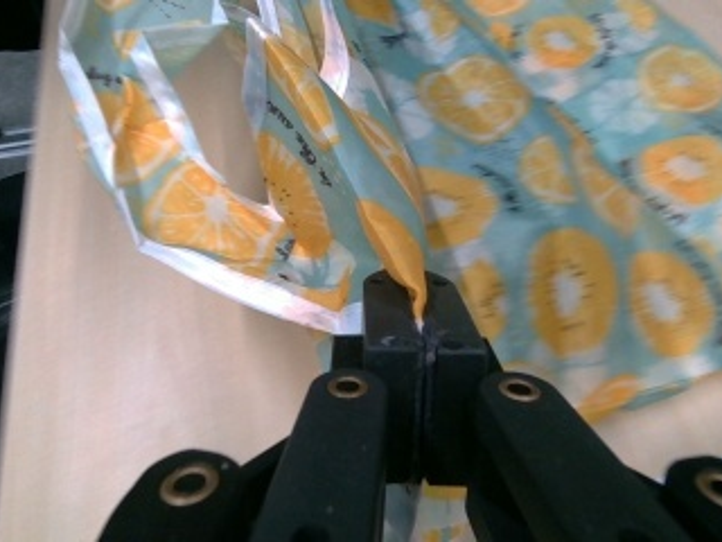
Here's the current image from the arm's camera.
How far off is pixel x=172, y=283 from whoever took this picture? (in centimeters) No need to be exact. Return JSON.
Answer:
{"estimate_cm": 24}
What's the z-distance of pixel x=472, y=177 from the camera? (in centimeters) No need to be exact. Return JSON.
Answer:
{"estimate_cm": 27}
Estimate the real-world distance between pixel x=172, y=283 and pixel x=610, y=292. (in centimeters) No need to be exact. Return JSON.
Answer:
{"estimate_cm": 22}
Tell me the distance between the camera and pixel x=380, y=351. (in centimeters) No need to be exact. Return JSON.
Answer:
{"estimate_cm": 8}
Which of pixel x=610, y=292 and pixel x=438, y=468 is at the front, depth-wise? Return JSON.
Answer:
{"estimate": "pixel x=438, y=468"}
